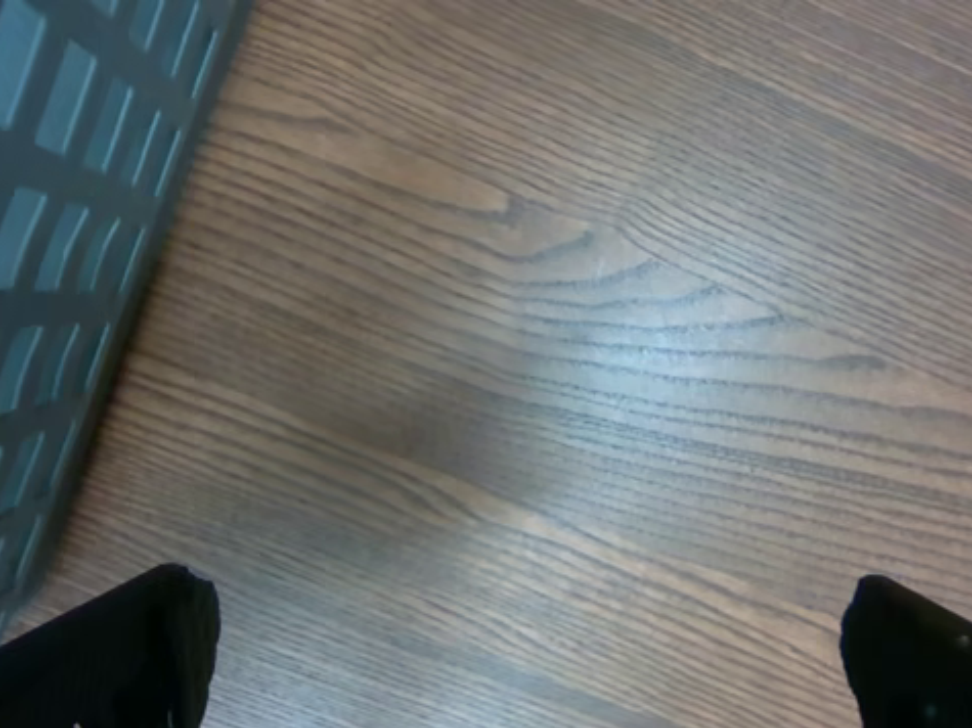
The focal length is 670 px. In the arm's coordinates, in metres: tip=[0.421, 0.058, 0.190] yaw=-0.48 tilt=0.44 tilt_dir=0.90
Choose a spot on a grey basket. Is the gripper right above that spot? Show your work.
Grey basket: at (41, 95)
Where the gripper would land: (480, 434)
Gap right in the picture: about -0.105 m
Gap up in the picture: about 0.093 m
Picture right, in the arm's axes = (cos(yaw), sin(yaw)) = (cos(-0.48), sin(-0.48)) = (0.887, -0.462)
Picture up, in the arm's axes = (-sin(yaw), cos(yaw)) = (0.462, 0.887)
Move = gap right * picture right + gap up * picture up = -0.105 * (0.887, -0.462) + 0.093 * (0.462, 0.887) = (-0.050, 0.131) m
Target = tip + move = (0.421, 0.058) + (-0.050, 0.131) = (0.371, 0.189) m
Distance to move = sqrt((-0.050)^2 + 0.131^2) = 0.140 m
Lined up (within 0.02 m)? 0.140 >= 0.02, so no
